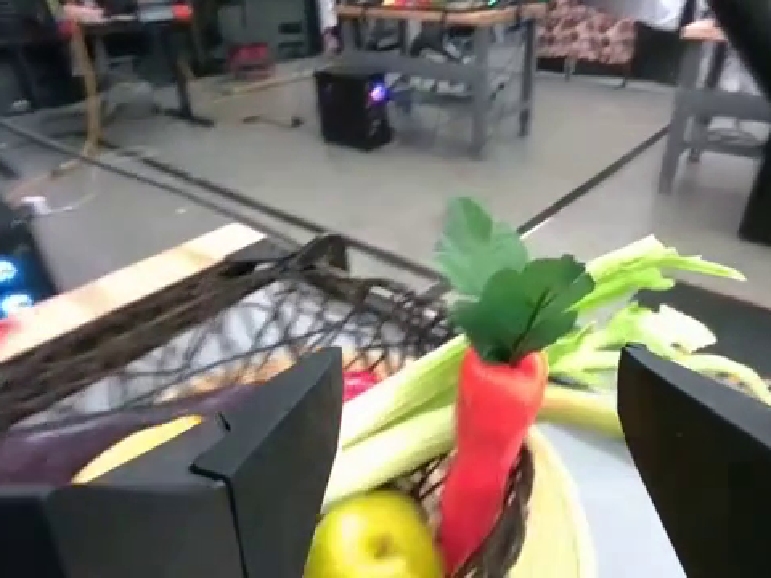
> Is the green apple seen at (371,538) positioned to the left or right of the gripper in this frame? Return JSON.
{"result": "left"}
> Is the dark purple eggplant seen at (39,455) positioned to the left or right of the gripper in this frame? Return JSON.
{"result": "left"}
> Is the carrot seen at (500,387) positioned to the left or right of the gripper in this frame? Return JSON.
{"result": "right"}
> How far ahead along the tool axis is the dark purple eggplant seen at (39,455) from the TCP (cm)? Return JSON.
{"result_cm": 12.8}
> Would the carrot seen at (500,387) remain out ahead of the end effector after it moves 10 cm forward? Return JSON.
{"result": false}
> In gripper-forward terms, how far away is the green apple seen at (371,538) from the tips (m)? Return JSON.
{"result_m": 0.092}
